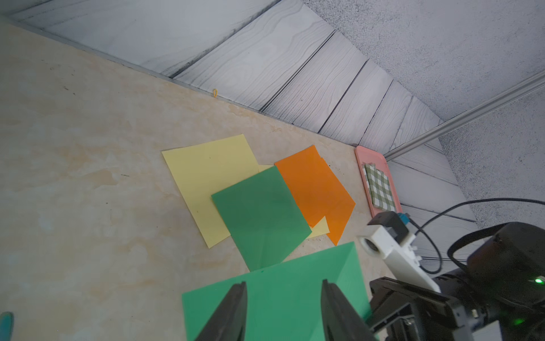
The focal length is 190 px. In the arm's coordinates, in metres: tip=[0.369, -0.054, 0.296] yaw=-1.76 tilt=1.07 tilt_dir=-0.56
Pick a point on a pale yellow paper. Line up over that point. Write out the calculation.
Pale yellow paper: at (206, 177)
Spot straight below the gripper: (181, 287)
Offset right in the picture ≈ 0.006 m
Offset up in the picture ≈ 0.184 m
Picture right, in the arm's axes = (cos(yaw), sin(yaw)) = (cos(-1.76), sin(-1.76)) = (-0.188, -0.982)
Picture up, in the arm's axes = (-sin(yaw), cos(yaw)) = (0.982, -0.188)
Move = offset right × picture right + offset up × picture up = 0.006 × (-0.188, -0.982) + 0.184 × (0.982, -0.188) = (0.180, -0.040) m
Target = tip + move = (0.369, -0.054) + (0.180, -0.040) = (0.549, -0.094) m
Length of the move = √(0.180² + (-0.040)²) = 0.184 m
Lined up before the move (within 0.02 m)? 0.184 ≥ 0.02, so no
